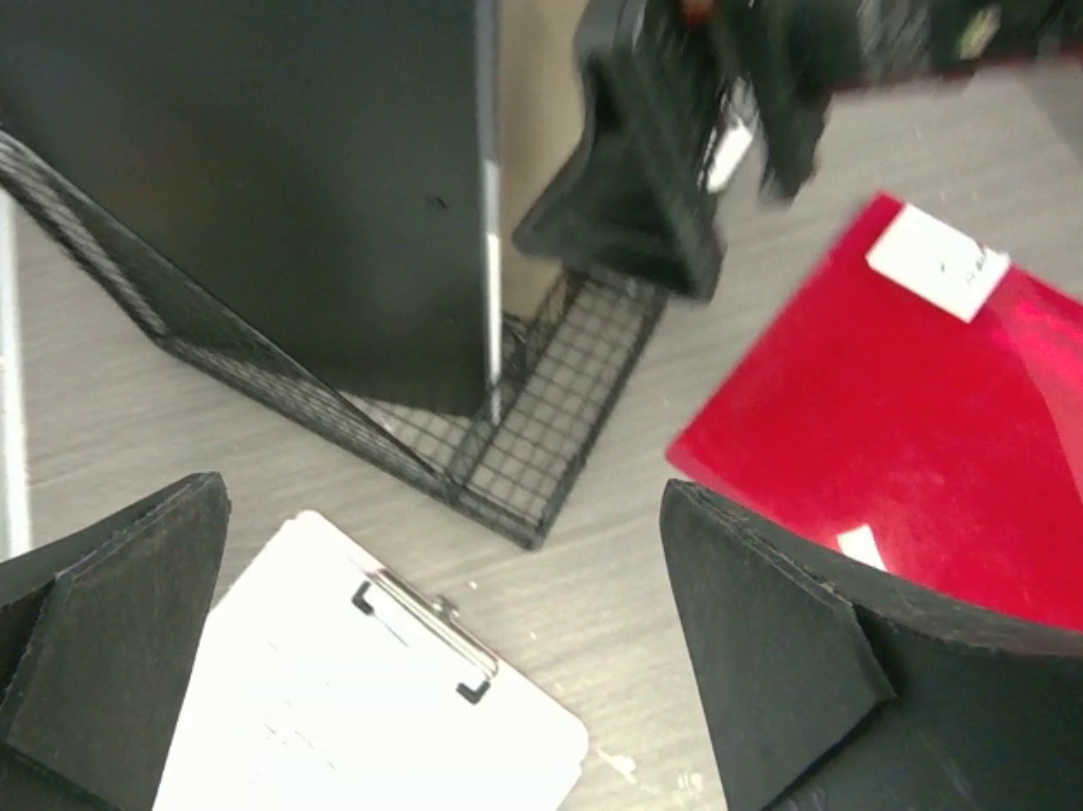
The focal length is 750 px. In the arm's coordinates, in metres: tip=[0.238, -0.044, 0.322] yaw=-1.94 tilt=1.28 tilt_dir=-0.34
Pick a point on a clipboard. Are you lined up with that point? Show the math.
Clipboard: at (359, 711)
Where the gripper would land if lowered straight down: (494, 643)
Error right in the picture ~ -0.077 m
Error up in the picture ~ -0.036 m
Picture right, in the arm's axes = (cos(yaw), sin(yaw)) = (cos(-1.94), sin(-1.94)) = (-0.361, -0.933)
Picture up, in the arm's axes = (-sin(yaw), cos(yaw)) = (0.933, -0.361)
Move = error right * picture right + error up * picture up = -0.077 * (-0.361, -0.933) + (-0.036) * (0.933, -0.361) = (-0.006, 0.085) m
Target = tip + move = (0.238, -0.044) + (-0.006, 0.085) = (0.232, 0.041) m
Length of the move = sqrt((-0.006)**2 + 0.085**2) = 0.085 m
Lined up (within 0.02 m)? 0.085 >= 0.02, so no
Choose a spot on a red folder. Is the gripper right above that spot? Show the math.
Red folder: at (960, 446)
Where the gripper would land if lowered straight down: (494, 643)
Error right in the picture ~ 0.288 m
Error up in the picture ~ 0.110 m
Picture right, in the arm's axes = (cos(yaw), sin(yaw)) = (cos(-1.94), sin(-1.94)) = (-0.361, -0.933)
Picture up, in the arm's axes = (-sin(yaw), cos(yaw)) = (0.933, -0.361)
Move = error right * picture right + error up * picture up = 0.288 * (-0.361, -0.933) + 0.110 * (0.933, -0.361) = (-0.001, -0.308) m
Target = tip + move = (0.238, -0.044) + (-0.001, -0.308) = (0.237, -0.352) m
Length of the move = sqrt((-0.001)**2 + (-0.308)**2) = 0.308 m
Lined up (within 0.02 m)? 0.308 >= 0.02, so no
